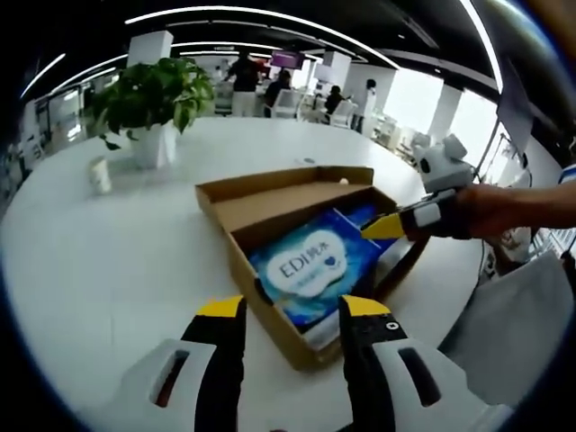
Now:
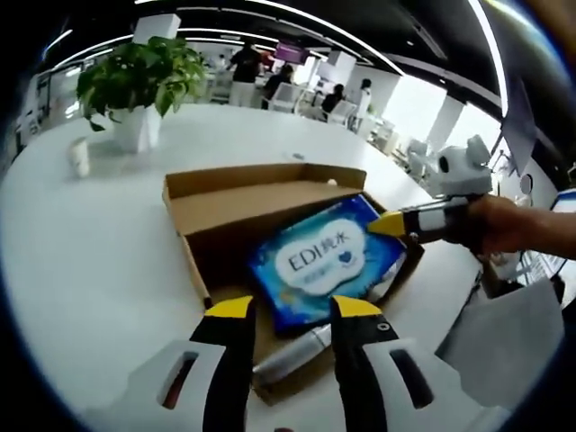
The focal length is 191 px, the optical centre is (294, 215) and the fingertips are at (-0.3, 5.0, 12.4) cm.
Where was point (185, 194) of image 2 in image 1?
[221, 199]
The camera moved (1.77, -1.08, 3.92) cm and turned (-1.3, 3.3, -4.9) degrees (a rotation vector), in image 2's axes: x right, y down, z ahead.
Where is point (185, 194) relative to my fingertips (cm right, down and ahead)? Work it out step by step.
Match in image 1: (221, 199)
Lens distortion: too large to triangulate
Depth by eye ≈ 27.0 cm
Right of the camera ≈ -17.5 cm
Down from the camera ≈ -3.3 cm
Offset = (right, down, depth) - fingertips = (-17.5, -3.3, 27.0) - (-0.3, 5.0, 12.4) = (-17.2, -8.3, 14.6) cm
Between the fingers? no
